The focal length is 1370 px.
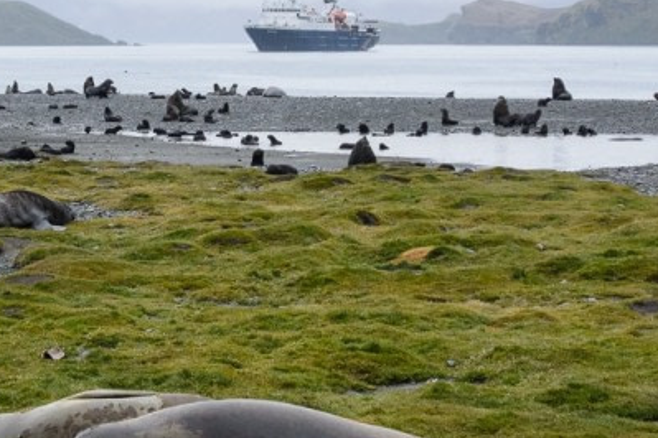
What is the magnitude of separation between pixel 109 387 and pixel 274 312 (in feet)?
17.0

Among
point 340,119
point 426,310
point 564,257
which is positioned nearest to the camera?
point 426,310

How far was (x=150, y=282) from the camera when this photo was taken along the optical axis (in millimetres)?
23380

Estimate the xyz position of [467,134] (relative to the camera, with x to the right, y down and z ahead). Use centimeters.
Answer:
(674, -418, 6775)

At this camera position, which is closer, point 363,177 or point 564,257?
point 564,257

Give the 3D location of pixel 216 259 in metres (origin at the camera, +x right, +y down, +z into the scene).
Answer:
(-2.13, 0.77, 25.92)

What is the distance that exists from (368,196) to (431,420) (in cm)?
2207

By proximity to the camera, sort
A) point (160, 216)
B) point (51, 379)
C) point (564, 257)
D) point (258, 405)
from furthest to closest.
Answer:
1. point (160, 216)
2. point (564, 257)
3. point (51, 379)
4. point (258, 405)

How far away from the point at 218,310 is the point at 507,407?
700cm

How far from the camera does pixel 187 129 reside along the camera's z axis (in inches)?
2599

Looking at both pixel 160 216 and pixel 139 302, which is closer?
pixel 139 302

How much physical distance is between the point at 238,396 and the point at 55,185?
25282 millimetres

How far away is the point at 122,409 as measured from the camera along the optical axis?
12922 millimetres

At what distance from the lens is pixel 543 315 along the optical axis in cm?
2065

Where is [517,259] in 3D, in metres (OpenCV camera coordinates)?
(3.42, 0.73, 25.61)

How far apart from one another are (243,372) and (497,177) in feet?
86.8

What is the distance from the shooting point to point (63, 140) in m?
58.4

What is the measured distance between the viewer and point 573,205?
3430 cm

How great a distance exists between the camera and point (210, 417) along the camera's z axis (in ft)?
40.4

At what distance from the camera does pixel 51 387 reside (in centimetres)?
1541

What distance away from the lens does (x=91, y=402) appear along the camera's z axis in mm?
12960

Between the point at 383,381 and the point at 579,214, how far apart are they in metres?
16.1

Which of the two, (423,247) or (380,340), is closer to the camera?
(380,340)
